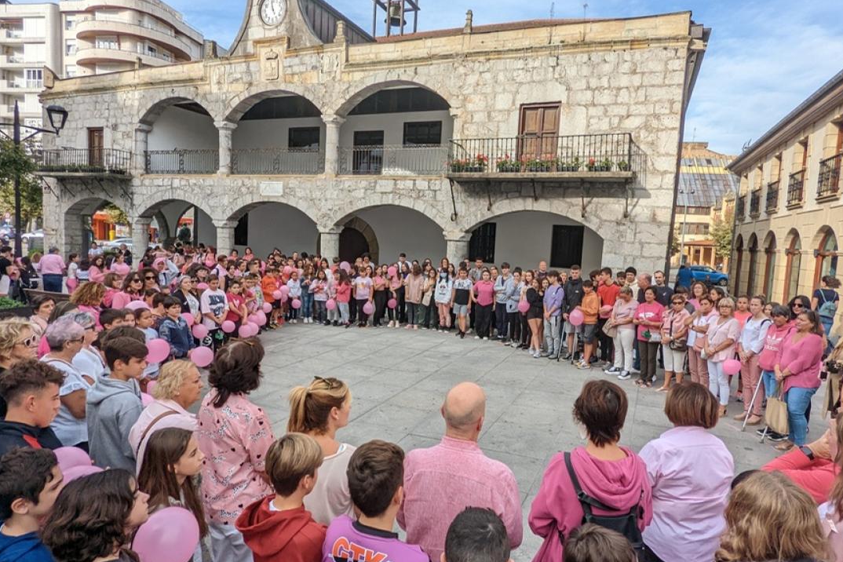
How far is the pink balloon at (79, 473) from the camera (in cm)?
244.7
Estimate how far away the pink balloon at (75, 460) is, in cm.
271.1
